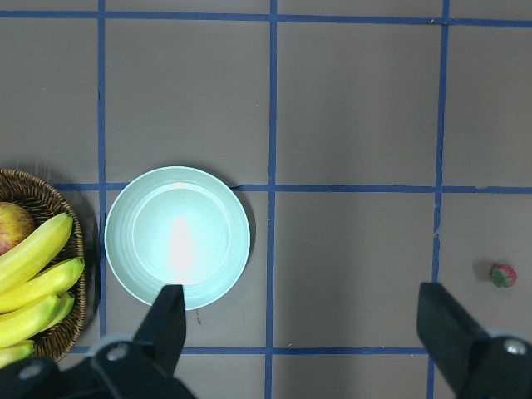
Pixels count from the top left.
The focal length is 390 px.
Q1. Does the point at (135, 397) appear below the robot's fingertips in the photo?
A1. yes

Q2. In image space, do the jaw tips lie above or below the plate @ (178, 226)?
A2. below

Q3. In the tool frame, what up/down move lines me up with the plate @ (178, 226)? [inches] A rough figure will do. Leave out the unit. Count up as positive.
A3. -3

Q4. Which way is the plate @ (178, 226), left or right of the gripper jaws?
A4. left

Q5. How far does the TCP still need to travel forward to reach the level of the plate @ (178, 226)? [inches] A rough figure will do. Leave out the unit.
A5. 15

